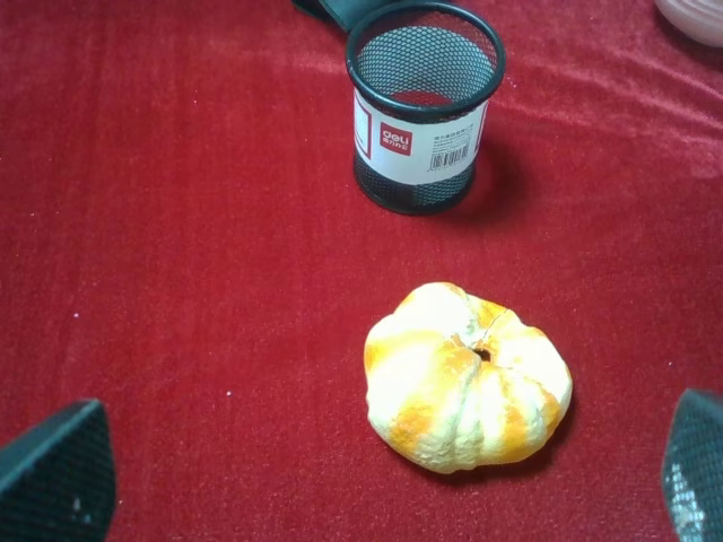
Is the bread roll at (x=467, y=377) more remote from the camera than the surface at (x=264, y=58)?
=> No
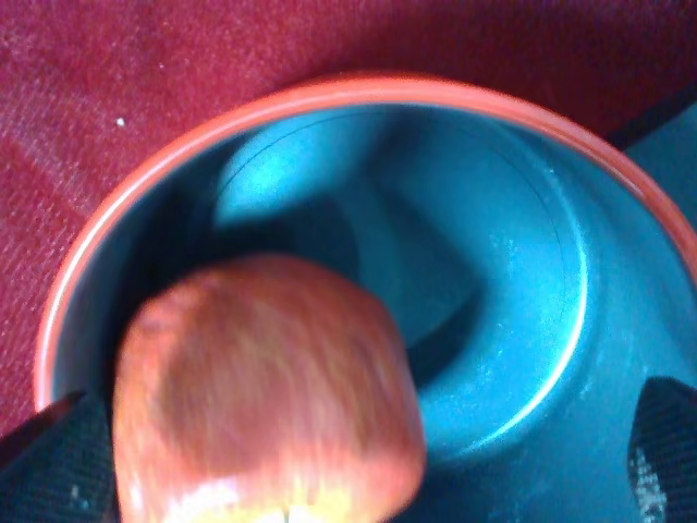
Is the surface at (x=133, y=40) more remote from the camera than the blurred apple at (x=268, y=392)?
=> Yes
